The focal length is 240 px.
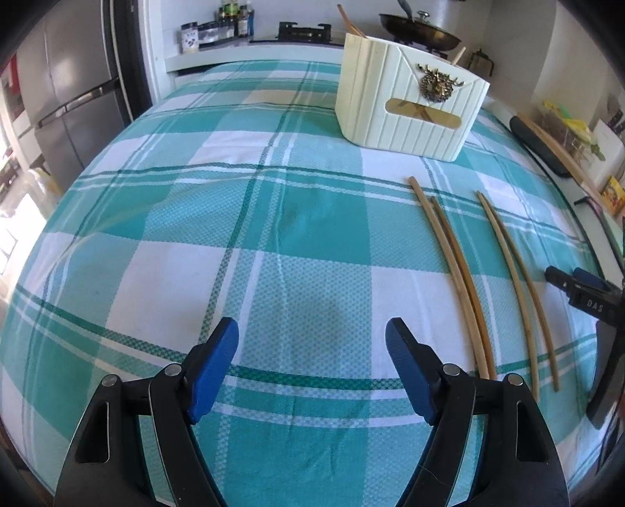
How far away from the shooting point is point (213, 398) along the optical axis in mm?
76

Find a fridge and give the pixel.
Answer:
(66,93)

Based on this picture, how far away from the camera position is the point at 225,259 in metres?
0.15

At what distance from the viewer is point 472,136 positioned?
1.105ft

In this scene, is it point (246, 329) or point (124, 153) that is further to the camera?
point (124, 153)

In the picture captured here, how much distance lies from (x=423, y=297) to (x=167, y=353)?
0.17 metres

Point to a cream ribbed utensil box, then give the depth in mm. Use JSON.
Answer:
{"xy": [406, 105], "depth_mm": 199}

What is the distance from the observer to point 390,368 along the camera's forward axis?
0.404 feet

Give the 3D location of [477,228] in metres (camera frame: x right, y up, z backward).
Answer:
(0.163, 0.029, -0.194)

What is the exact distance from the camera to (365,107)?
20.7cm

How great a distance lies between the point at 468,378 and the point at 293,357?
0.09 meters

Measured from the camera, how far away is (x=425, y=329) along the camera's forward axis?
13.7 centimetres

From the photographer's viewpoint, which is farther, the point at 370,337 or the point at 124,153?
the point at 124,153

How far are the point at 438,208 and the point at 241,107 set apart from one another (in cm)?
29.8

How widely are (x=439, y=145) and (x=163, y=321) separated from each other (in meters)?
0.32

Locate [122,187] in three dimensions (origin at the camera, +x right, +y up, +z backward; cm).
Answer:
(-19.8, 7.4, -18.9)

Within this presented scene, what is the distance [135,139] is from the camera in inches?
9.65

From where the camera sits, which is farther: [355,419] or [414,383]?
[355,419]

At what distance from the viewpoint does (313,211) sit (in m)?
0.18
